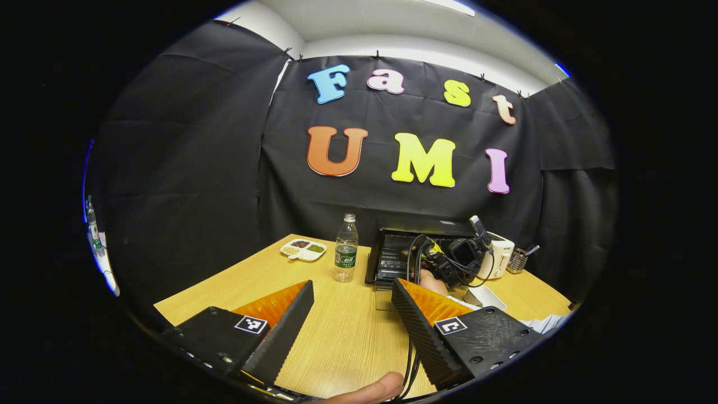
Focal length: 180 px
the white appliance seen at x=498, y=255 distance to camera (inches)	16
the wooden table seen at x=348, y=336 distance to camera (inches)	10
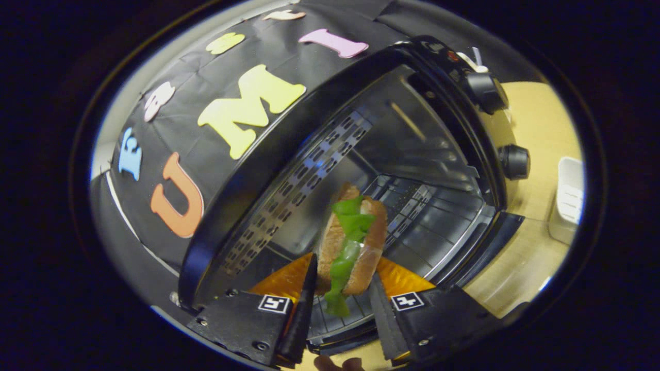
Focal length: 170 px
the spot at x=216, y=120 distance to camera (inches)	16
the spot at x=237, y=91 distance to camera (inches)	16
